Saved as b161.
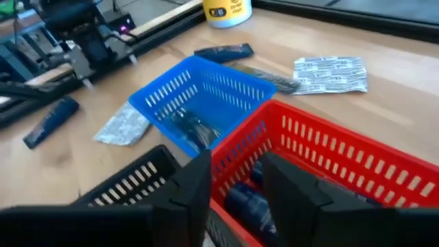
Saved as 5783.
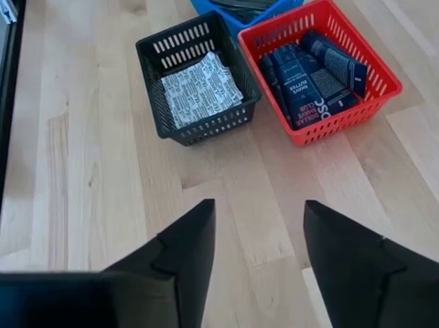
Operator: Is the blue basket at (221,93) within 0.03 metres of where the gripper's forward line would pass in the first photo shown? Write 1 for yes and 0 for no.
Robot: 1
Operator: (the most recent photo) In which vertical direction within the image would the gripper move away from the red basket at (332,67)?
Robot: Down.
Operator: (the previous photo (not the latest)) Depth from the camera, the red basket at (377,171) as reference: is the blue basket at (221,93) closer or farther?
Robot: Farther.
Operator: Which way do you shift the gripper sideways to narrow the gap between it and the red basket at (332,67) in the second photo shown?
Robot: Right.
